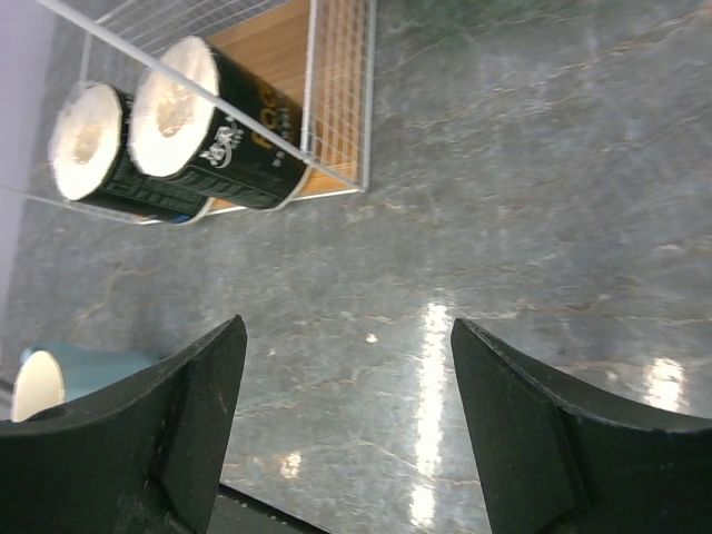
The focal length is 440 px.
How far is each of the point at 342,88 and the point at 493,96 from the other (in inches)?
4.96

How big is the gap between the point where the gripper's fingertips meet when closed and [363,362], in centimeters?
18.8

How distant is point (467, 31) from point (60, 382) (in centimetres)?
41.4

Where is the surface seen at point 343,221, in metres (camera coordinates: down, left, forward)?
(-0.038, 0.009, 0.356)

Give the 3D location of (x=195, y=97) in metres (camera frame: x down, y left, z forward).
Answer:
(-0.112, 0.104, 0.283)

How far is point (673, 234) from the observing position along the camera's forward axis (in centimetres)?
24.0

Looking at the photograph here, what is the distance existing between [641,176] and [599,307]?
81 mm

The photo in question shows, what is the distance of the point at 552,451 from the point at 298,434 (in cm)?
30.6

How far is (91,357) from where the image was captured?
376mm

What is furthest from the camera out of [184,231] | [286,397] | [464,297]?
[184,231]

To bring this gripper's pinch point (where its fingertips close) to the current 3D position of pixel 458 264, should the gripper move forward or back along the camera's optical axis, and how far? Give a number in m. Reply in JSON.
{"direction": "forward", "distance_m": 0.153}

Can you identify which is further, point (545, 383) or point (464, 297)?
point (464, 297)

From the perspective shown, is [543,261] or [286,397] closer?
[543,261]

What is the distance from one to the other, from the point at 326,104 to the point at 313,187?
7.1cm

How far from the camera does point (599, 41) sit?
272 mm

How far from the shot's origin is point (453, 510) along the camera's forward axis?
283 millimetres

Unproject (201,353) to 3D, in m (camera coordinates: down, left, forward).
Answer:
(0.021, 0.038, 0.109)

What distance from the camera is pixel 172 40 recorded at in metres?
0.514

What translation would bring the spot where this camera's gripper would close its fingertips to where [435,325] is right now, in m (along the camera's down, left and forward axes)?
(0.020, -0.059, 0.156)

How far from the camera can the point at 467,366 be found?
0.128m

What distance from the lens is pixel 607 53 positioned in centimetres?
26.9

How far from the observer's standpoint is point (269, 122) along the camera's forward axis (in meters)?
0.311

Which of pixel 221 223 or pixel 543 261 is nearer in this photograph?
pixel 543 261

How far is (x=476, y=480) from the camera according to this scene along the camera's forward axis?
0.278 metres

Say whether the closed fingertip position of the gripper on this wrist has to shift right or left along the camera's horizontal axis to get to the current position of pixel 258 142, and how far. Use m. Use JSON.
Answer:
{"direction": "left", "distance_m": 0.065}

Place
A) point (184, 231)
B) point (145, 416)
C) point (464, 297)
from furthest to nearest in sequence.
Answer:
point (184, 231)
point (464, 297)
point (145, 416)

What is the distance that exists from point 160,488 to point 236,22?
1.596 feet
